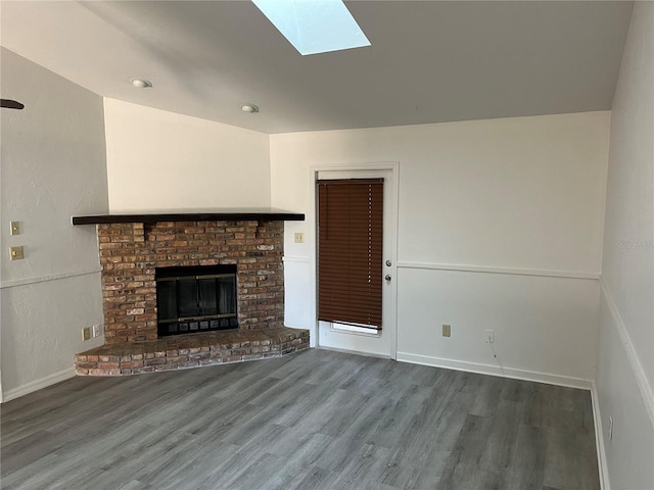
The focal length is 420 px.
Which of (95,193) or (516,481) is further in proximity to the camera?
(95,193)

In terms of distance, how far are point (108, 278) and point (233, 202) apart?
1463 millimetres

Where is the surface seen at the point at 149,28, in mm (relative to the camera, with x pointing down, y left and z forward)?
(-1365, 1115, 2619)

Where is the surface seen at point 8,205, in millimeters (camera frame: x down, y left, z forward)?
(-307, 2487, 3254)

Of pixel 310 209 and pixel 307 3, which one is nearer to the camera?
pixel 307 3

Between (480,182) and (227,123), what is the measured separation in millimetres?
2639

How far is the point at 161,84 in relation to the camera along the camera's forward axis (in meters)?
3.50

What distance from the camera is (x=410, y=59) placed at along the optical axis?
271 cm

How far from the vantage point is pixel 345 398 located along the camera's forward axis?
11.1 feet

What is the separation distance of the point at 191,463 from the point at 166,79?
285 cm

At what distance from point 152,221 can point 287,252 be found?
1470 millimetres

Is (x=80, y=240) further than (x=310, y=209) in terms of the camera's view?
No

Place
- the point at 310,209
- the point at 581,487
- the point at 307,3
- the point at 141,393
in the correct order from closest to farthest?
the point at 581,487 < the point at 307,3 < the point at 141,393 < the point at 310,209

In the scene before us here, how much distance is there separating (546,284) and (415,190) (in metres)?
1.41

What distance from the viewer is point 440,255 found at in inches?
155

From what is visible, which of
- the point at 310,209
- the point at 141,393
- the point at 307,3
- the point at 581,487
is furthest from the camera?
the point at 310,209

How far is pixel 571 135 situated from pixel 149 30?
3.22 meters

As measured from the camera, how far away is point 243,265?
15.1 ft

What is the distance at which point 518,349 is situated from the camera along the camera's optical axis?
12.1ft

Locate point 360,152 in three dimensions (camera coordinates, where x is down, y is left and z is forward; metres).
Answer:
(-0.94, -0.34, 4.24)

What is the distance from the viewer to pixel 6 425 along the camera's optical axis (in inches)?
116

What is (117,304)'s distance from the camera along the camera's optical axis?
13.6 feet

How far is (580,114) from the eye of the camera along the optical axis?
3.32 metres
